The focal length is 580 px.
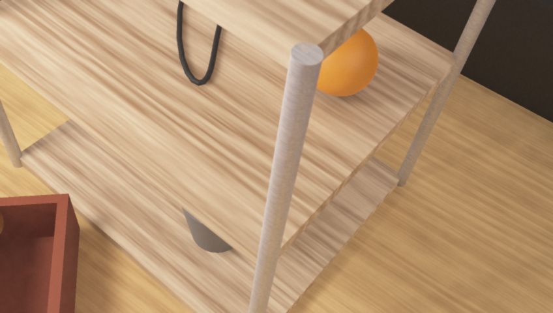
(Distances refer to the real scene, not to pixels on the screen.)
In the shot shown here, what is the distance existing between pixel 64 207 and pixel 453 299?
0.458 metres

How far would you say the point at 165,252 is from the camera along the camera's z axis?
0.675m

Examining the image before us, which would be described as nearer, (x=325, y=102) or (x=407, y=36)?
(x=325, y=102)

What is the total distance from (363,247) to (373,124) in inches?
9.25

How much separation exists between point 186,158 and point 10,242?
0.310 m

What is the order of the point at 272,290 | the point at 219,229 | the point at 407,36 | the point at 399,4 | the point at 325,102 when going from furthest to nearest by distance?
the point at 399,4 → the point at 272,290 → the point at 407,36 → the point at 325,102 → the point at 219,229

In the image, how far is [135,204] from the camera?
709 mm

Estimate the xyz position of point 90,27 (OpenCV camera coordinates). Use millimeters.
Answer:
(-184, -128, 578)

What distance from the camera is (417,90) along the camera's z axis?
571 millimetres

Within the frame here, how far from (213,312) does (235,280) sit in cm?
4.4

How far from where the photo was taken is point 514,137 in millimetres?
863

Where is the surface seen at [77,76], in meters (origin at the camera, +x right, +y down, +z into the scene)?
(-0.183, -0.073, 0.537)

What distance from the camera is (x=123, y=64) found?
1.810 feet

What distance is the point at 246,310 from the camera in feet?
2.109

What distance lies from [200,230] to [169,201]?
10.4 cm

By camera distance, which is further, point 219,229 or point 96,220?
point 96,220

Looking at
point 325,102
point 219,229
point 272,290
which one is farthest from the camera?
point 272,290

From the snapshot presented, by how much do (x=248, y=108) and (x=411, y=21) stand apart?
49.1 cm

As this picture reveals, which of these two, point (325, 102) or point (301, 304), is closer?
point (325, 102)

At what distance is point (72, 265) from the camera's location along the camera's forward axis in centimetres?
64.1

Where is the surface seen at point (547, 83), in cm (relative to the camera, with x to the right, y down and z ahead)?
(39.6, -10.6, 85.3)

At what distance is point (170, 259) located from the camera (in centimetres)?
67.0

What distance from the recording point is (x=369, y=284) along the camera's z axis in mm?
695
